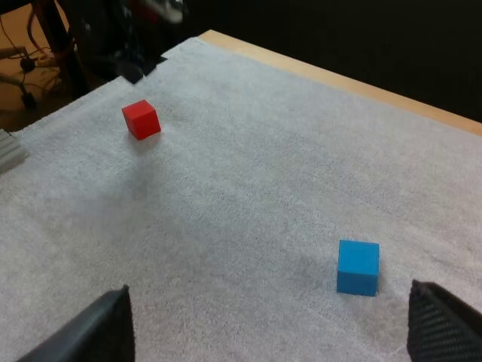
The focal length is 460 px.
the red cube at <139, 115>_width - 5.0 centimeters
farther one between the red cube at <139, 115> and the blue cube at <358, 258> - the red cube
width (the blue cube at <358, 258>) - 3.9 centimeters
